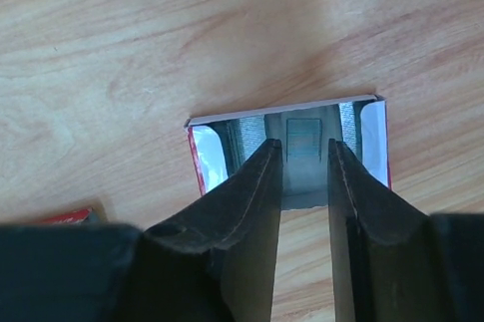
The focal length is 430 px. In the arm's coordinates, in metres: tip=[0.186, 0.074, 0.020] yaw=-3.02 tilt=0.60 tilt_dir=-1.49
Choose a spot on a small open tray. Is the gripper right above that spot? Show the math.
Small open tray: at (231, 139)
Spot straight below the gripper: (288, 143)
Error right in the image ≈ -0.020 m
Error up in the image ≈ 0.004 m
Image right, in the arm's axes = (cos(yaw), sin(yaw)) = (cos(-3.02), sin(-3.02)) = (-0.993, -0.121)
Image up, in the arm's axes = (-sin(yaw), cos(yaw)) = (0.121, -0.993)
Move = error right × image right + error up × image up = -0.020 × (-0.993, -0.121) + 0.004 × (0.121, -0.993) = (0.020, -0.002) m
Target = tip + move = (0.186, 0.074) + (0.020, -0.002) = (0.206, 0.072) m
Distance to move = √(0.020² + (-0.002)²) = 0.02010 m
Lined up (within 0.02 m)? 0.02010 ≥ 0.02, so no
